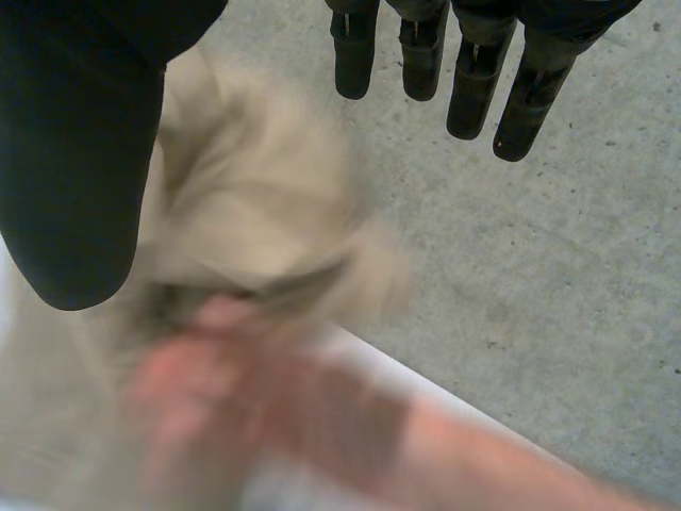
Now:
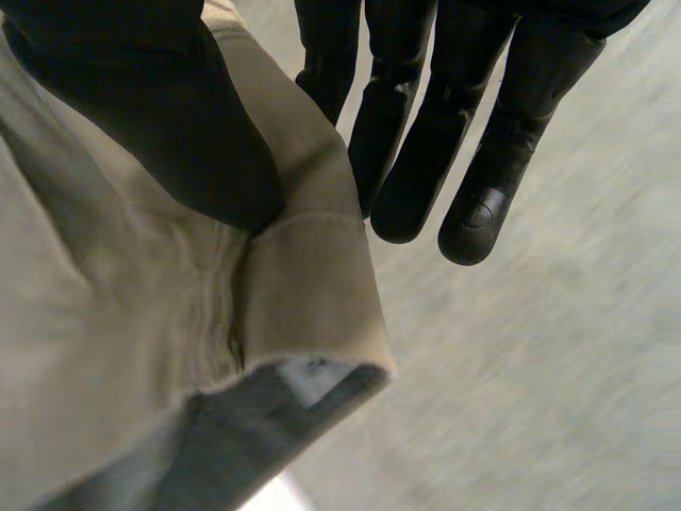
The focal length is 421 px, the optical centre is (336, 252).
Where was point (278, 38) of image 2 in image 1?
out of view
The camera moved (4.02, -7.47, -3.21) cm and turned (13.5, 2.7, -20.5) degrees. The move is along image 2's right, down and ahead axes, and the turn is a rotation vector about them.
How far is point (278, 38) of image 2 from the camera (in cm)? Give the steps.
Match in image 1: out of view, so can't triangulate
Depth ≈ 86.4 cm
